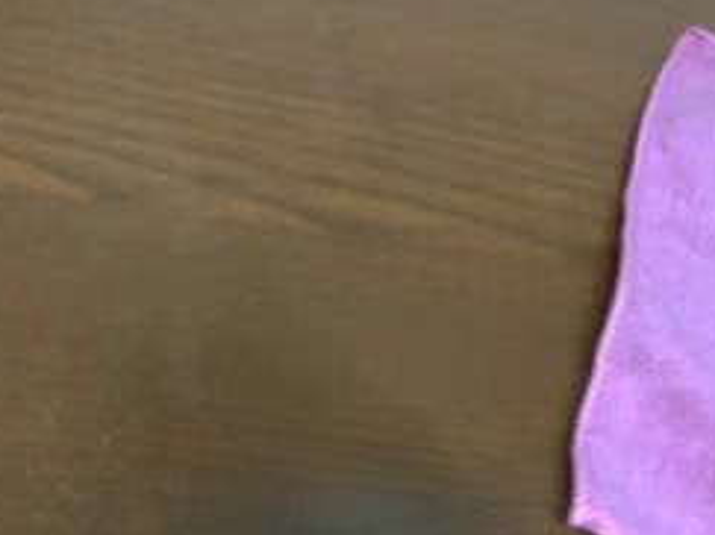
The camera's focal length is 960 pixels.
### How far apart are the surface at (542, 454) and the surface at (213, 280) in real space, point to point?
11.3 centimetres.

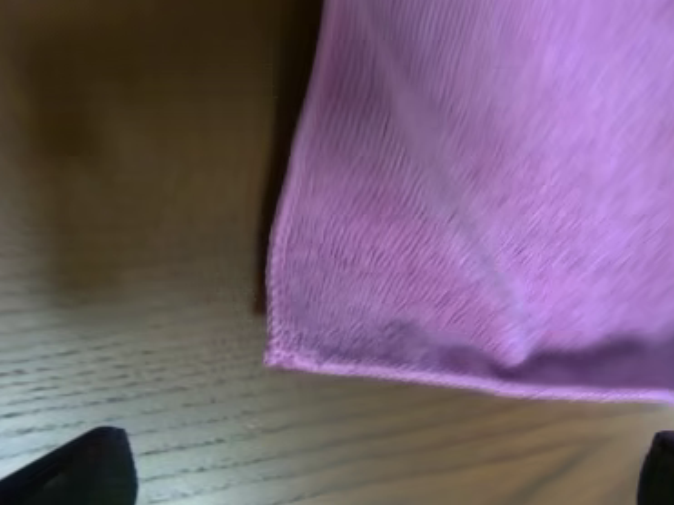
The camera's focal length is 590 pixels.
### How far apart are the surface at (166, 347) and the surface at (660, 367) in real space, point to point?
17.7 centimetres.

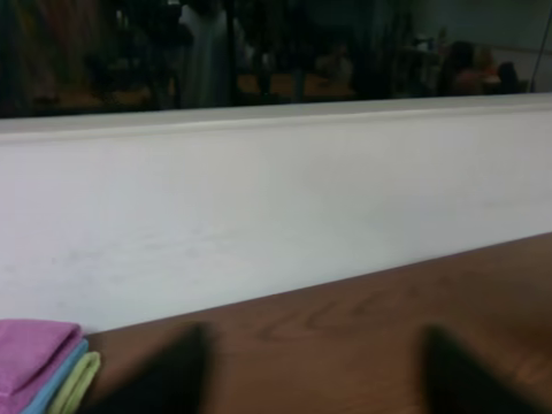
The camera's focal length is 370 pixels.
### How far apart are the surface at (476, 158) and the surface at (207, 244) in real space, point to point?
62.1 centimetres.

